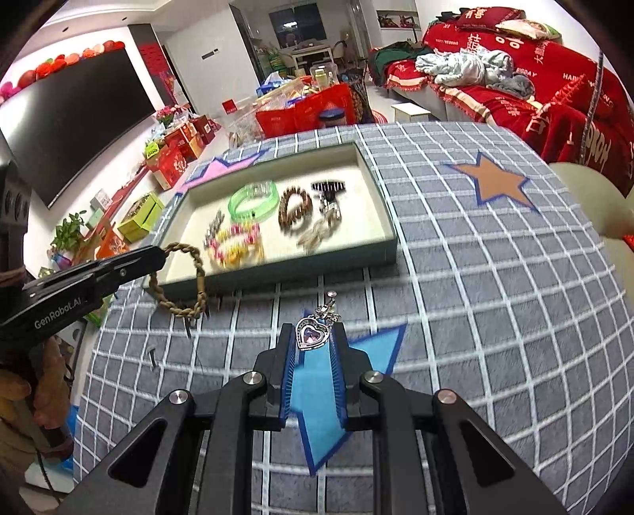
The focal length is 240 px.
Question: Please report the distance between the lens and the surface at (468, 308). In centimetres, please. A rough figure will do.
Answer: roughly 17 cm

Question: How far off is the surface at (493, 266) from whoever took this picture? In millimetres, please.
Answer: roughly 188 mm

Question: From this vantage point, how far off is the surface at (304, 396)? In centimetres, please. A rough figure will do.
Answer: roughly 17 cm

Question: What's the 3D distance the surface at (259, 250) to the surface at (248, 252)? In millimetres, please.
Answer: roughly 19 mm

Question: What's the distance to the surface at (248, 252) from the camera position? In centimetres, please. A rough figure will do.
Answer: roughly 27 cm

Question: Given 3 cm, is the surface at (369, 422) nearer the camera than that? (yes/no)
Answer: no

